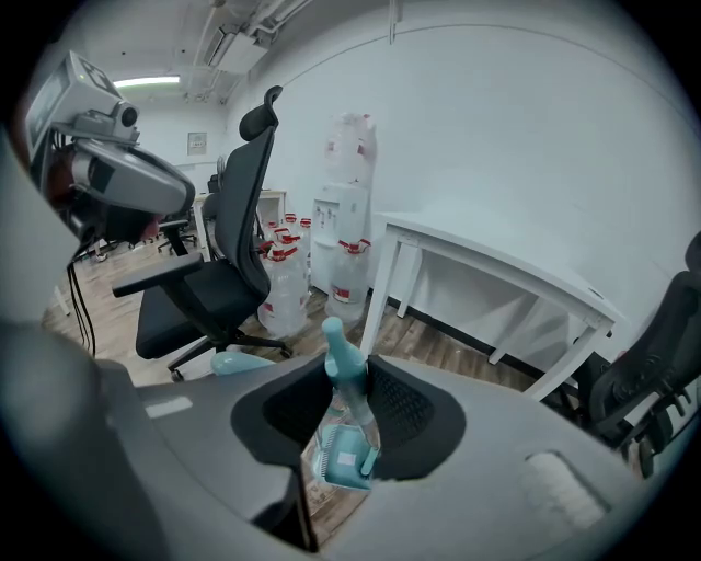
Of the two, pixel <391, 182> and the teal broom handle seen at <340, 354>, the one nearest the camera is the teal broom handle seen at <340, 354>.
Of the two, pixel <446, 335> and pixel <219, 278>, the one nearest the camera is pixel <219, 278>.
Of the two, pixel <246, 323> and pixel <397, 277>, the one nearest the camera is pixel <246, 323>.
Of the two, pixel <498, 251> and pixel <279, 320>, the one nearest the camera is pixel <498, 251>.
From pixel <391, 182> to the teal broom handle seen at <340, 354> it is 114.3 cm.
distance from pixel <446, 335> to pixel <397, 277> is roughly 54.9 cm
